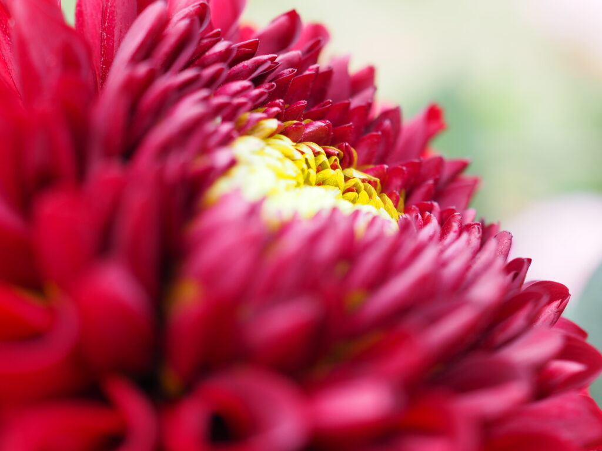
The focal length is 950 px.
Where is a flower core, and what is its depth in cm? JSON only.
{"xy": [301, 177], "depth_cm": 7.8}
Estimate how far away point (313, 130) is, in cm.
8.3
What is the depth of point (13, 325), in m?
0.060
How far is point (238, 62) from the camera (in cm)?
8.0
